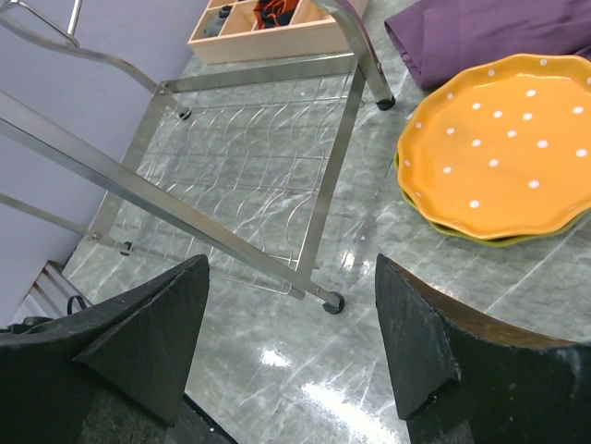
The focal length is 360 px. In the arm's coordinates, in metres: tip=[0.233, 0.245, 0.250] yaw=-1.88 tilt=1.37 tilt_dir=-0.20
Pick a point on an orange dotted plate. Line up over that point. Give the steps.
Orange dotted plate: pixel (503, 142)
Spot straight below the gripper: (421, 342)
Offset right in the picture ≈ 0.108 m
Offset up in the picture ≈ 0.172 m
Picture right, in the arm's axes = (cos(yaw), sin(yaw)) = (cos(-1.88), sin(-1.88)) = (-0.304, -0.953)
Picture up, in the arm's axes = (-sin(yaw), cos(yaw)) = (0.953, -0.304)
Move = offset right * picture right + offset up * picture up = 0.108 * (-0.304, -0.953) + 0.172 * (0.953, -0.304) = (0.131, -0.155) m
New position = tip + move = (0.233, 0.245) + (0.131, -0.155) = (0.364, 0.090) m
Length of the move = sqrt(0.131^2 + (-0.155)^2) = 0.203 m
Lined up to begin with (within 0.02 m)? 0.203 >= 0.02, so no
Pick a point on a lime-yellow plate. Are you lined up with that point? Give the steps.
Lime-yellow plate: pixel (480, 236)
Spot straight below the gripper: (421, 342)
Offset right in the picture ≈ 0.069 m
Offset up in the picture ≈ 0.080 m
Picture right, in the arm's axes = (cos(yaw), sin(yaw)) = (cos(-1.88), sin(-1.88)) = (-0.304, -0.953)
Picture up, in the arm's axes = (-sin(yaw), cos(yaw)) = (0.953, -0.304)
Move = offset right * picture right + offset up * picture up = 0.069 * (-0.304, -0.953) + 0.080 * (0.953, -0.304) = (0.055, -0.090) m
New position = tip + move = (0.233, 0.245) + (0.055, -0.090) = (0.288, 0.155) m
Length of the move = sqrt(0.055^2 + (-0.090)^2) = 0.105 m
Lined up (within 0.02 m)? 0.105 >= 0.02, so no
